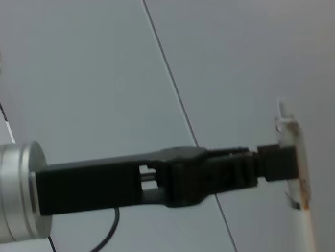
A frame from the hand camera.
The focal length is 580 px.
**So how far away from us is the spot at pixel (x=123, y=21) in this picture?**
26.2 in.

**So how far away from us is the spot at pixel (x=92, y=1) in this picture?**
27.4 in.

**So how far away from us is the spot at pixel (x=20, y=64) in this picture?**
33.5 in.

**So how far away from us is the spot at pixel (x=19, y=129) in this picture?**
35.6 in.

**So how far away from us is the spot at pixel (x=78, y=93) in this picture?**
30.2 in.

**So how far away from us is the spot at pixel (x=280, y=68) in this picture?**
20.9 in.

